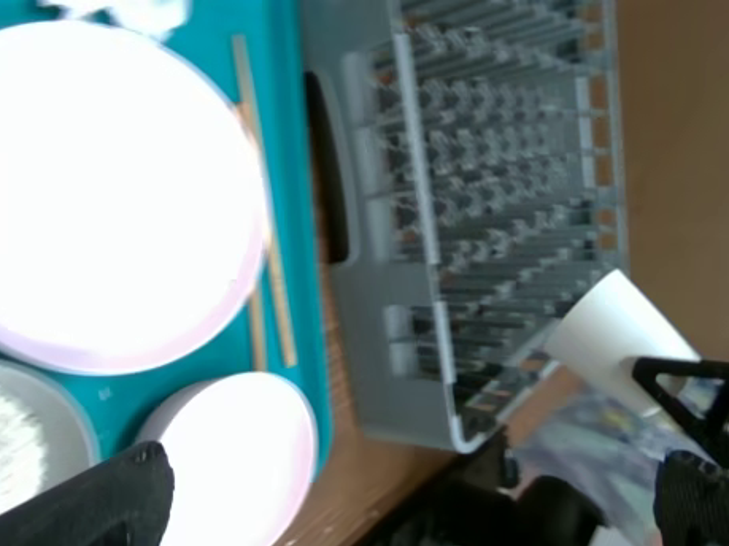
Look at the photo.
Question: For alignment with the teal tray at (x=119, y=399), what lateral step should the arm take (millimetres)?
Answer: left by 172 millimetres

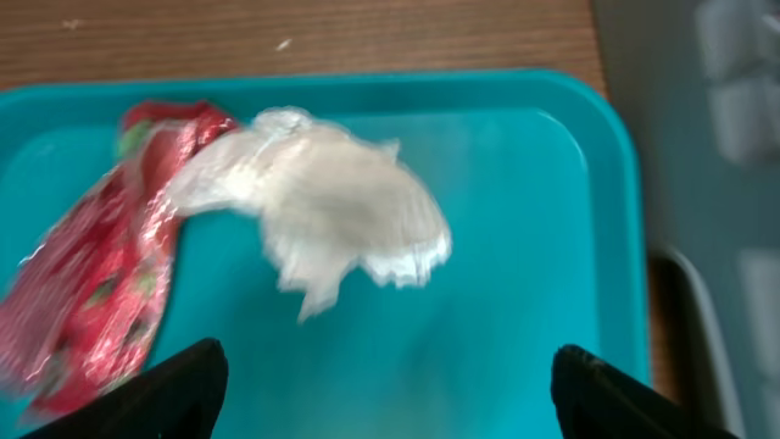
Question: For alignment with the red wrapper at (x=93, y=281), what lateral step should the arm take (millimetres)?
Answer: left by 115 millimetres

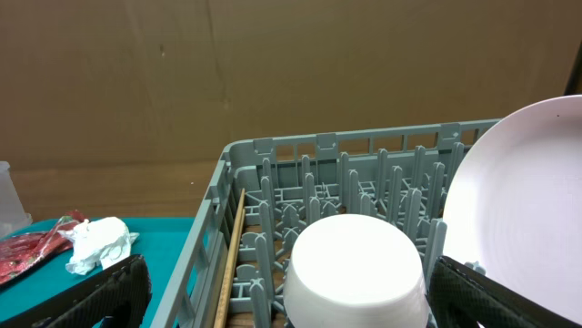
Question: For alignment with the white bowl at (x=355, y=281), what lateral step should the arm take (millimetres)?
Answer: right by 45 millimetres

